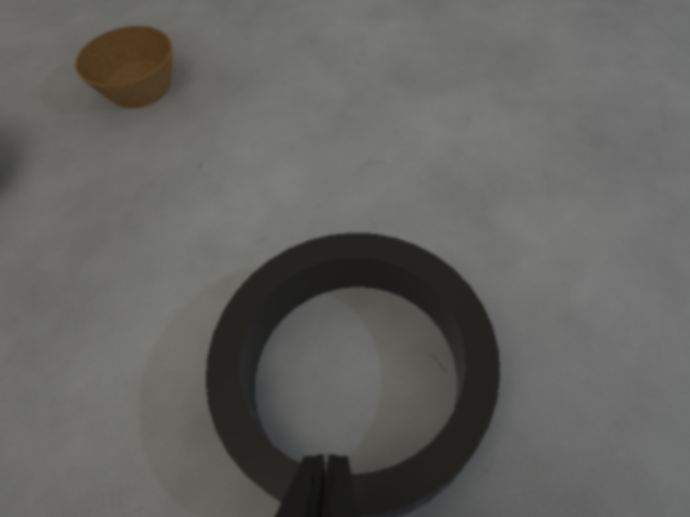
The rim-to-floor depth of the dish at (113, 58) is 1.7 cm.
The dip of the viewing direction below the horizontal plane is 58°.
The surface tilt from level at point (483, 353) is 0°.
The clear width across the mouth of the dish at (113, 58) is 4.8 cm.
